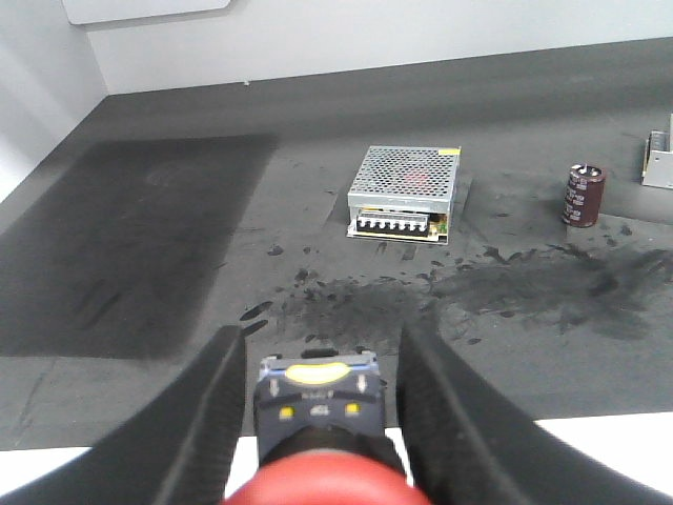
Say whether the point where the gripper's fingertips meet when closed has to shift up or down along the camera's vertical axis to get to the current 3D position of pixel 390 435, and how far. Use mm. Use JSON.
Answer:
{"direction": "down", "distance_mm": 91}

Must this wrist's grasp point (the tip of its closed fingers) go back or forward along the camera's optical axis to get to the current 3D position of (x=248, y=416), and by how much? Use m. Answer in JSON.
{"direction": "forward", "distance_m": 0.223}

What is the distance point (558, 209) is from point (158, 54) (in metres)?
0.735

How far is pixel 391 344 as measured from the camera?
0.394 m

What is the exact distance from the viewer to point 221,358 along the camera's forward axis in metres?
0.098

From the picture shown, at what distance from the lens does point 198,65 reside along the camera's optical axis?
948 mm

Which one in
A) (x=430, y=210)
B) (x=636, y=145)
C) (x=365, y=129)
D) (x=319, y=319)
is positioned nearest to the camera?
(x=319, y=319)

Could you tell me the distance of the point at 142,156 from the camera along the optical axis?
0.735 metres

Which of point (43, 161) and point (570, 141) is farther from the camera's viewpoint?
point (43, 161)

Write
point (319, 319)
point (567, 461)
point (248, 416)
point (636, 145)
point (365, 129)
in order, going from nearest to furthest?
point (567, 461) → point (248, 416) → point (319, 319) → point (636, 145) → point (365, 129)

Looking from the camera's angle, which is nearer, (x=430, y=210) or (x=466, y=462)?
(x=466, y=462)

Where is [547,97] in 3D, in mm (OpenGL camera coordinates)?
(319, 189, -749)

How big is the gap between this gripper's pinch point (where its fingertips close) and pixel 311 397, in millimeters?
18

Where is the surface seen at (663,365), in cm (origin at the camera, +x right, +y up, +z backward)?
(22.9, -9.2, -35.3)

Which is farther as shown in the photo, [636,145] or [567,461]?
[636,145]

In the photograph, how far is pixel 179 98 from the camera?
0.919m

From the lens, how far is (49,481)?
0.062m

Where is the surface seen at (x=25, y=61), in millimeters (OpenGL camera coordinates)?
(-423, 239, -744)

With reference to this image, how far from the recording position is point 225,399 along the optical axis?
3.63 inches

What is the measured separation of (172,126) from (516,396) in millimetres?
653

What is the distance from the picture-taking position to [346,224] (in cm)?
53.5

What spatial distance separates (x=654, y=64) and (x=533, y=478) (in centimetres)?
93.2

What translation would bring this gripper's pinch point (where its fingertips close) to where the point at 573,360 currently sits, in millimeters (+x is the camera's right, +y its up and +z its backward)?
(173, -61, -245)

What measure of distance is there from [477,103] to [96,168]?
0.546 m

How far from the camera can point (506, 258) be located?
18.27 inches

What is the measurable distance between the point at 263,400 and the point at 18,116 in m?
0.761

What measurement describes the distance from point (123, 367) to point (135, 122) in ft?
1.791
